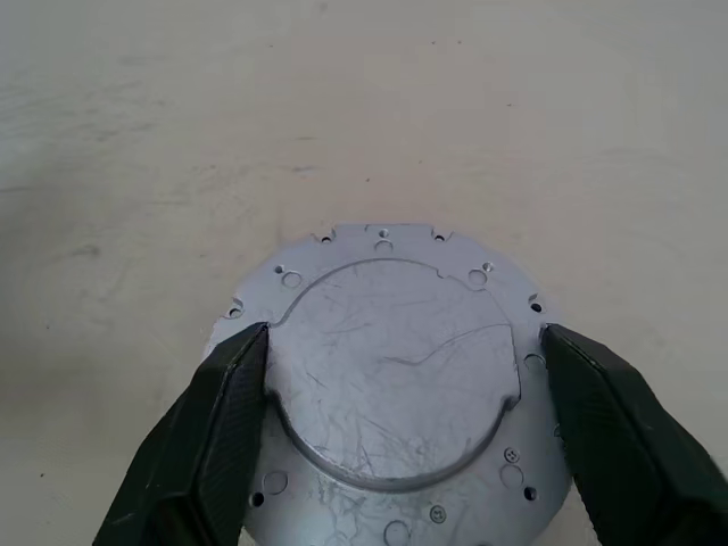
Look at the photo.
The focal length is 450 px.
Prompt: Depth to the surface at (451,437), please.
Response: 8.6 centimetres

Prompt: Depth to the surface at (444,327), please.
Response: 10.1 centimetres

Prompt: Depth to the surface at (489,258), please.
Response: 11.6 centimetres

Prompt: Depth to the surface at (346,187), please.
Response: 19.5 centimetres

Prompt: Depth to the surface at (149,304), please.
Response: 16.1 centimetres

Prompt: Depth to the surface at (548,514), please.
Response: 8.2 centimetres

